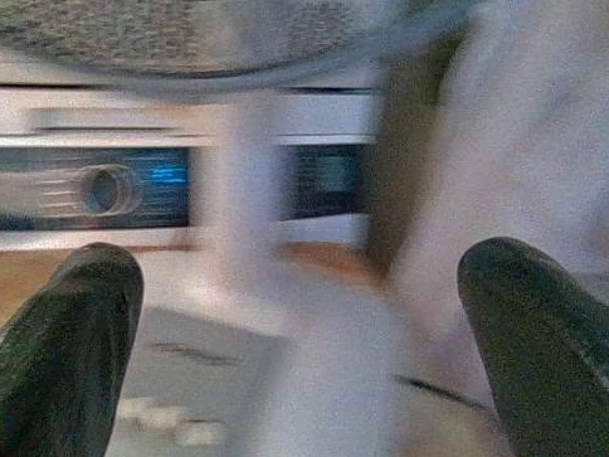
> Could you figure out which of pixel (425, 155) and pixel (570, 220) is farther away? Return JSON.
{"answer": "pixel (425, 155)"}
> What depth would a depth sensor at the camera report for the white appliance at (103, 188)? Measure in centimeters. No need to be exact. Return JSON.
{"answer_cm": 51}
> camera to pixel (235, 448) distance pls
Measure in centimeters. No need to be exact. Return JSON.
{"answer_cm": 25}
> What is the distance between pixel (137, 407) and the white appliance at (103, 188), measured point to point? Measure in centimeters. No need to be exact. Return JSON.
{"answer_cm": 30}
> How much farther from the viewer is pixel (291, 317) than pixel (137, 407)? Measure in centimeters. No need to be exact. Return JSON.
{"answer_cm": 8}
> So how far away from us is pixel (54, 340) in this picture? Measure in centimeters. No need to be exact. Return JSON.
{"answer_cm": 7}
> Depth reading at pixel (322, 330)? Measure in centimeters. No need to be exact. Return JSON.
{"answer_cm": 34}
